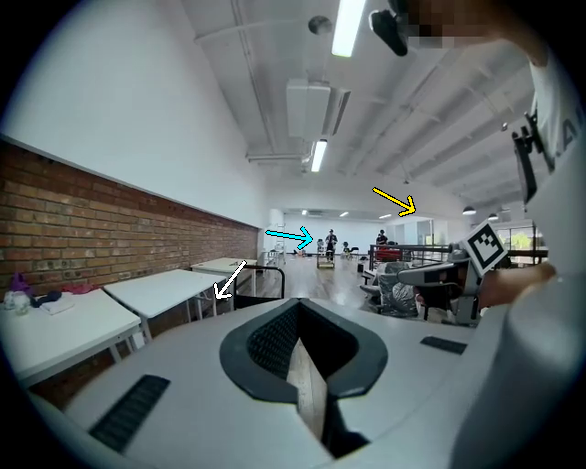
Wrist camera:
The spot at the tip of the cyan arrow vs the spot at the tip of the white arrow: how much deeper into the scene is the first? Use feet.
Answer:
approx. 12.7 ft
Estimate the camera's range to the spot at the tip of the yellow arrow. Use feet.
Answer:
approx. 14.0 ft
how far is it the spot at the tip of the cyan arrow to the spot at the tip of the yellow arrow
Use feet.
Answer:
approx. 13.9 ft
